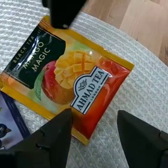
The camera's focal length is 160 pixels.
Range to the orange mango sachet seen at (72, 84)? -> Roughly 10.4 centimetres.
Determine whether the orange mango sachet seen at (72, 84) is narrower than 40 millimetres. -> no
